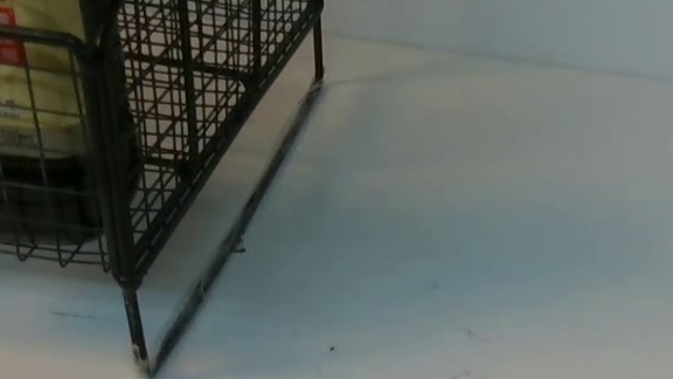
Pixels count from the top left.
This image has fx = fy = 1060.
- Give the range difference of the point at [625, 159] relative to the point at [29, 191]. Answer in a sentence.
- The point at [625, 159] sits 15.2 centimeters further back.
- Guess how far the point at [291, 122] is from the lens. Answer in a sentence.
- The point at [291, 122] sits about 53.2 centimeters away.
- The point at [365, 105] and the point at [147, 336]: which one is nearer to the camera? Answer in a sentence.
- It's the point at [147, 336].
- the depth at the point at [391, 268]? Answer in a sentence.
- It's 43.1 centimeters away.
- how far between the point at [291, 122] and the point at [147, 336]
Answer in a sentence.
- The distance is about 17.0 centimeters.
